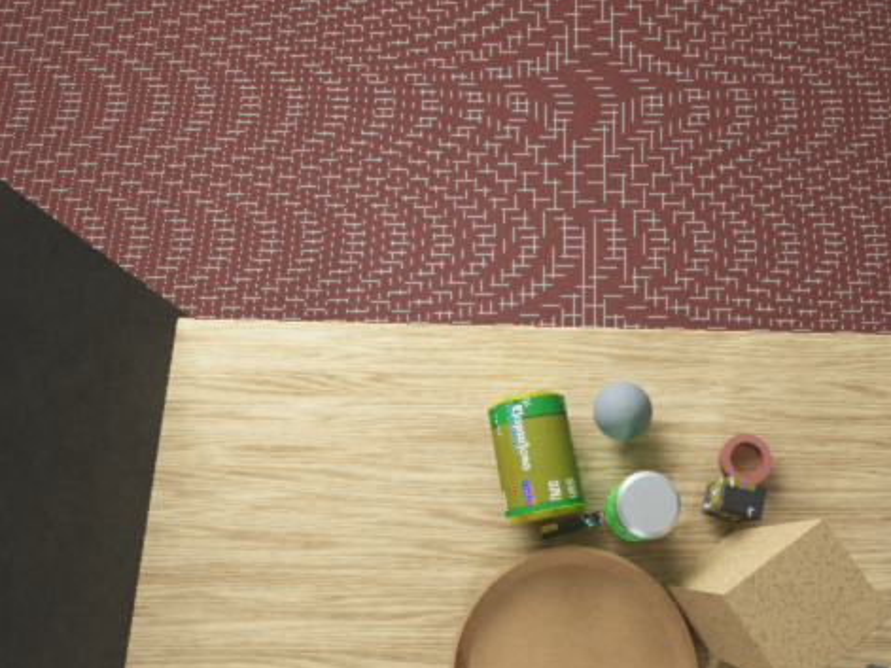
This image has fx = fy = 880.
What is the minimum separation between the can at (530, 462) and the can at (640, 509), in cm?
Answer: Approx. 2.0 centimeters
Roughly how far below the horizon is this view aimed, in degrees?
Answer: Approx. 75 deg
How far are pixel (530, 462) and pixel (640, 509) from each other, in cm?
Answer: Approx. 11.6 centimeters
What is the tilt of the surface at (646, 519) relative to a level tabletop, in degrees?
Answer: Approx. 1 deg
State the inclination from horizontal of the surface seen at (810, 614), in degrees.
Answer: Approx. 0 deg
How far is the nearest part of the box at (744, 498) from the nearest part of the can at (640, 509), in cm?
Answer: Approx. 4.0 centimeters
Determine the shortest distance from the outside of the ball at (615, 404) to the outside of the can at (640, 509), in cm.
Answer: Approx. 3.8 centimeters
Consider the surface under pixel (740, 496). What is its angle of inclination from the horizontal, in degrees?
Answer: Approx. 0 deg
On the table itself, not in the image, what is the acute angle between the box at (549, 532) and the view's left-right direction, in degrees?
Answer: Approx. 13 deg
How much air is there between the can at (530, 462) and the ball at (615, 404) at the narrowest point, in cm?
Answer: Approx. 2.5 centimeters
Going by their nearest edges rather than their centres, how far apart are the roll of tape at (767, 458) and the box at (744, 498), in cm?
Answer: Approx. 0.8 centimeters
